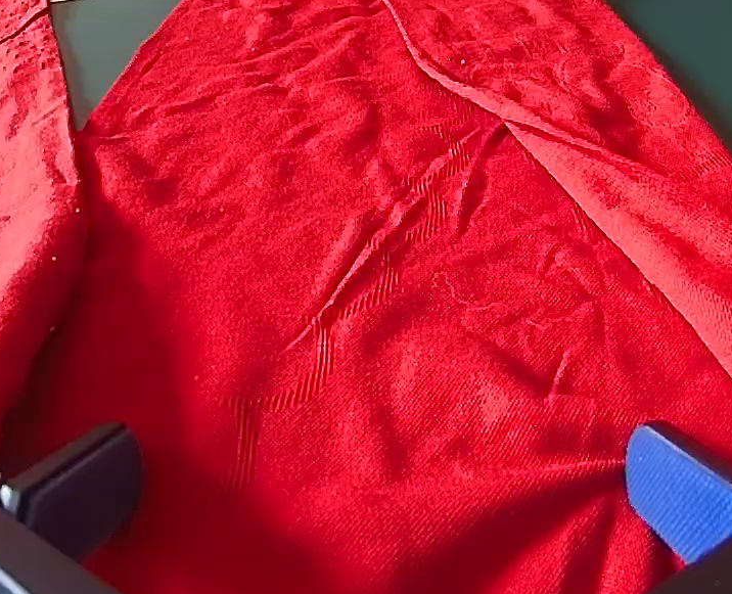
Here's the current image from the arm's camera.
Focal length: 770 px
Operator: Do you think the point at (647, 563) or the point at (306, 427) is closer to the camera? Format: JSON
Robot: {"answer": "point at (647, 563)"}
Operator: What's the depth of the point at (381, 325) in this frame (mm)? Format: JSON
Robot: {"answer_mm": 186}
Operator: Work out how far the point at (149, 578) is from the camera's viewpoint. (in mm) Format: JSON
Robot: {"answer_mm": 134}
